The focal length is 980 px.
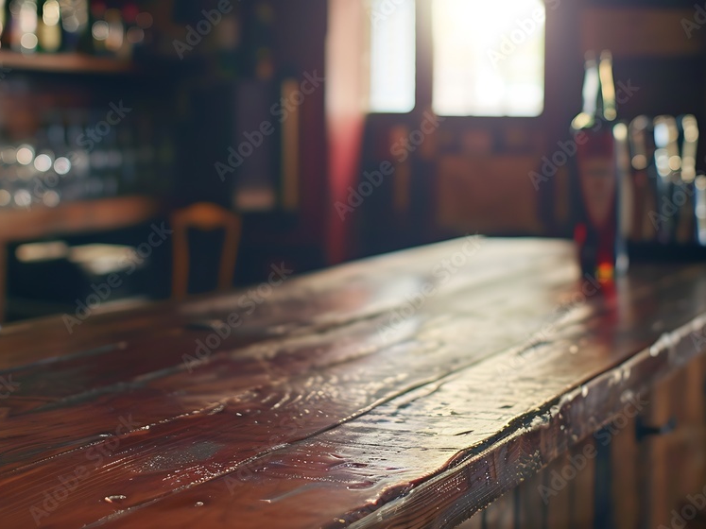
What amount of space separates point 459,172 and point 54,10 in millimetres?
1992

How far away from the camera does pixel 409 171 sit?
15.8 ft

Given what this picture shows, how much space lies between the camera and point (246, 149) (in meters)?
4.57

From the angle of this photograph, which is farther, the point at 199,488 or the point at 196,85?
the point at 196,85

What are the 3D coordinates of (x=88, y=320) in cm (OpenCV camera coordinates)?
(-39, 8, 144)

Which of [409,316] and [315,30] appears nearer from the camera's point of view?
[409,316]

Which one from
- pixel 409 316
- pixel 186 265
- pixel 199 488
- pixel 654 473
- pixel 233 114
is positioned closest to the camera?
pixel 199 488

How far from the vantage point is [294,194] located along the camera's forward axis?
468cm

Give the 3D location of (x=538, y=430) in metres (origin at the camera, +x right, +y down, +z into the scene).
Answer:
(0.17, 0.15, 0.91)

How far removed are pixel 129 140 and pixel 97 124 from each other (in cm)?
17

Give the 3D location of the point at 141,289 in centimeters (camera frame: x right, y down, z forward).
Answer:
(-95, 11, 436)

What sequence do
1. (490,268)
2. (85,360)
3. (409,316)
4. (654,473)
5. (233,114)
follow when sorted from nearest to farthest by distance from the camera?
(85,360)
(409,316)
(654,473)
(490,268)
(233,114)

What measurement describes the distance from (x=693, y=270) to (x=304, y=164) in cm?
268

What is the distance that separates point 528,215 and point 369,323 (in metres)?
3.32

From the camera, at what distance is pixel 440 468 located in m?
0.74

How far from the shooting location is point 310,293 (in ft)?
5.68

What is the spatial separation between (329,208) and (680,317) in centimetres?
315

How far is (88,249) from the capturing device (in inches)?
172

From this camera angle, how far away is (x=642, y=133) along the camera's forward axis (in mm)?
2245

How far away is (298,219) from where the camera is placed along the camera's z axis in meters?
4.69

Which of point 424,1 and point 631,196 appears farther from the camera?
point 424,1

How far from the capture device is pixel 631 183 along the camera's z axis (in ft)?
7.53

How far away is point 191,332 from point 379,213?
11.7 feet
